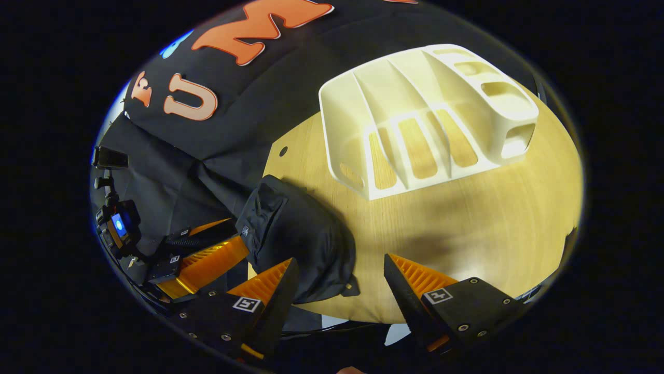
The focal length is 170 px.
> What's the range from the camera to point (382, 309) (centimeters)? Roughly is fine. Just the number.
21
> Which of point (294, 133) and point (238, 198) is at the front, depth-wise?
point (294, 133)
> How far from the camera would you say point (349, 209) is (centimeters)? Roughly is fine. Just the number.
34
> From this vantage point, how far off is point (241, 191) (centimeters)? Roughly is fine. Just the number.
91
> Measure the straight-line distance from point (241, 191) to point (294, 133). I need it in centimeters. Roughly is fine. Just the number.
55
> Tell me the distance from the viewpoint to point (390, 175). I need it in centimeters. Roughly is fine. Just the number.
30
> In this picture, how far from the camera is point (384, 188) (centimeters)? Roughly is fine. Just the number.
30
